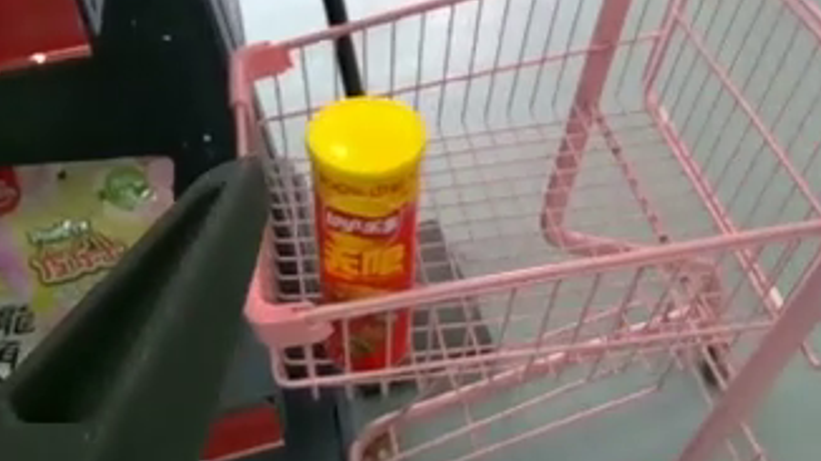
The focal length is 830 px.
Find the true width of the yellow lid.
Looks like 6.9 cm.
please estimate depth for the cart
That's 119.5 cm.
Need depth of the yellow lid from the camera.
Looks like 48.7 cm.
